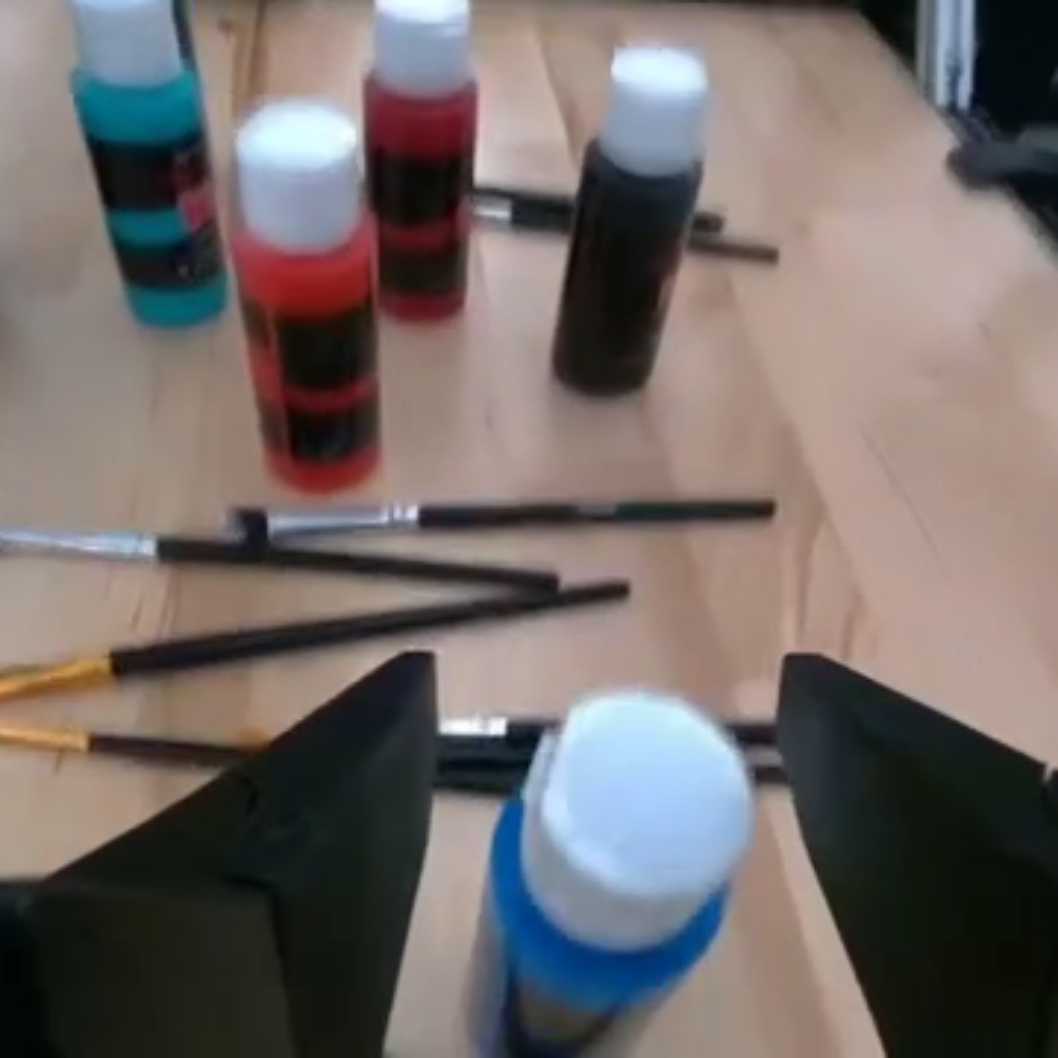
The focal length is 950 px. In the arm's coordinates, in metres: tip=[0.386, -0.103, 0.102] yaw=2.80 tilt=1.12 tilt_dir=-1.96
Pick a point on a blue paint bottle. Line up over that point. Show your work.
Blue paint bottle: at (606, 839)
Spot straight below the gripper: (606, 734)
Error right in the picture ~ 0.000 m
Error up in the picture ~ -0.014 m
Picture right, in the arm's axes = (cos(yaw), sin(yaw)) = (cos(2.80), sin(2.80)) = (-0.942, 0.335)
Picture up, in the arm's axes = (-sin(yaw), cos(yaw)) = (-0.335, -0.942)
Move = error right * picture right + error up * picture up = 0.000 * (-0.942, 0.335) + (-0.014) * (-0.335, -0.942) = (0.005, 0.013) m
Target = tip + move = (0.386, -0.103) + (0.005, 0.013) = (0.391, -0.090) m
Distance to move = sqrt(0.005**2 + 0.013**2) = 0.014 m
Lined up to begin with (within 0.02 m)? 0.014 < 0.02, so yes
